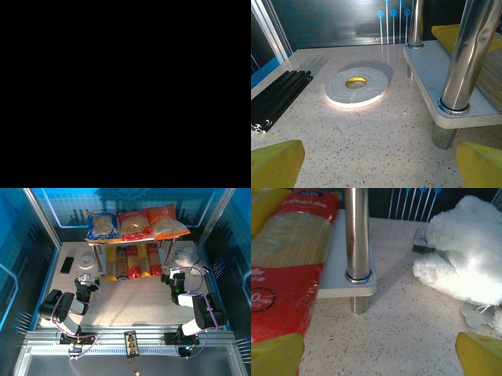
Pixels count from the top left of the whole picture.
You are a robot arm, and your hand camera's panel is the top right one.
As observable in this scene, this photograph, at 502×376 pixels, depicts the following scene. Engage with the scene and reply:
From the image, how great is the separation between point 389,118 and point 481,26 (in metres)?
0.163

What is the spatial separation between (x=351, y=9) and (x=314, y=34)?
0.463 ft

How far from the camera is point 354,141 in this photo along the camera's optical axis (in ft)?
0.670

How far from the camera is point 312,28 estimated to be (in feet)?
1.505

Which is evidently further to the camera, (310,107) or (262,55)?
(262,55)

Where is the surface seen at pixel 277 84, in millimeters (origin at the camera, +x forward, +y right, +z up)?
(297, -195, 19)

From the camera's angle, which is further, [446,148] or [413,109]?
[413,109]

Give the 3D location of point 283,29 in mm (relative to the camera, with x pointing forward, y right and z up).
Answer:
(465, -286, 199)

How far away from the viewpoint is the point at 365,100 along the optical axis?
25.4cm

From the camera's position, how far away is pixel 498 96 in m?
0.142

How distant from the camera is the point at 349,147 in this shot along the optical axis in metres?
0.197

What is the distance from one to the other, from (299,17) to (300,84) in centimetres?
25.8

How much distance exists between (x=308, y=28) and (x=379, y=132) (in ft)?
1.351

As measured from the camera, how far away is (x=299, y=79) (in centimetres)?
31.0

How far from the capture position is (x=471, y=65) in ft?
0.386

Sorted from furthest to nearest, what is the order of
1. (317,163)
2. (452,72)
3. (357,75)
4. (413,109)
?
(357,75), (413,109), (317,163), (452,72)

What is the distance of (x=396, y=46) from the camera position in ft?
1.468
